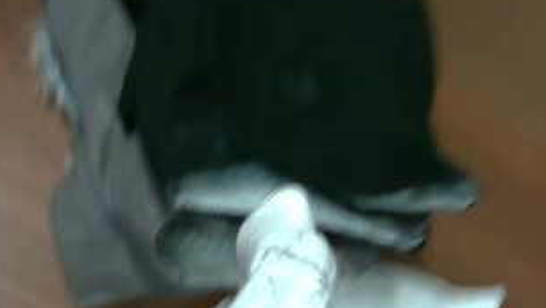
- the surface at (362,230) camera range: 14.7 inches
- the surface at (201,289) distance from viewpoint: 14.6 inches
- farther from lens, the surface at (423,18) or the surface at (110,9): the surface at (423,18)
- nearer to lens (the surface at (349,106) / the surface at (221,199)): the surface at (221,199)
